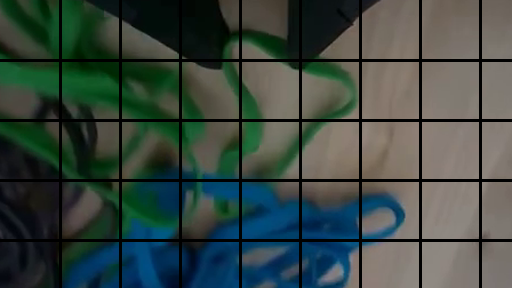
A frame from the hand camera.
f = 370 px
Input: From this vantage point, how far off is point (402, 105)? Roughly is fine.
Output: About 11 cm
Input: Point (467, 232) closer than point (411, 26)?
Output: No
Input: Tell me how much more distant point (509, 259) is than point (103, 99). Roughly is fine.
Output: About 4 cm
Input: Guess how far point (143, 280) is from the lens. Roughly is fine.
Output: About 12 cm
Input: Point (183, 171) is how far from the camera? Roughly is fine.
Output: About 12 cm
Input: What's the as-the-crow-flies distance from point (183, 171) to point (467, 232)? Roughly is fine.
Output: About 11 cm
